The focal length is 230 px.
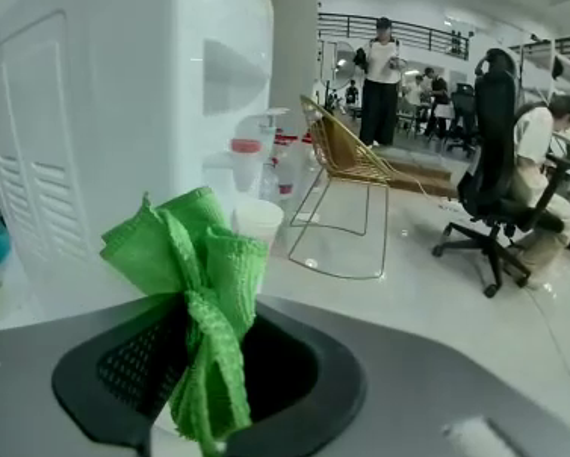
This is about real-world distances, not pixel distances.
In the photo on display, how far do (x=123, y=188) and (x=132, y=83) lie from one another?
2.28 inches

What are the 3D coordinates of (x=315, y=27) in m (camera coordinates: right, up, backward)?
(0.292, 1.279, -1.197)

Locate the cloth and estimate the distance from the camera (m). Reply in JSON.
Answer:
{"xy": [195, 262], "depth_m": 0.095}

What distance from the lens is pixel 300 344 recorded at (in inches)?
3.06

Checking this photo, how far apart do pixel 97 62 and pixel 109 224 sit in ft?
0.328

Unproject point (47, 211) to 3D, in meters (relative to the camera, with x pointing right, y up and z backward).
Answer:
(-0.178, 0.005, -0.114)

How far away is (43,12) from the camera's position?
42 millimetres

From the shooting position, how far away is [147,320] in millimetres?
74

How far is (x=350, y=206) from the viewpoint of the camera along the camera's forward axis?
173.9 centimetres

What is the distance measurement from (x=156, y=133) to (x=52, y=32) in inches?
3.65

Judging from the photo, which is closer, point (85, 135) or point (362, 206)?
point (85, 135)

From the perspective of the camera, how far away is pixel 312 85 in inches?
54.75

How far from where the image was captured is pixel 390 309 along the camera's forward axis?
978 mm

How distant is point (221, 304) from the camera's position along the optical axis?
0.301 feet

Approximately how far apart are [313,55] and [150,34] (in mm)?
1638

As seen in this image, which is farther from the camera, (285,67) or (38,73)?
(285,67)

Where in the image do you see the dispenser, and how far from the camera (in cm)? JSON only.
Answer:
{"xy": [120, 103], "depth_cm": 7.8}

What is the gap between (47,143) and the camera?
0.088m

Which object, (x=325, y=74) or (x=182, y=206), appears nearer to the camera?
(x=182, y=206)
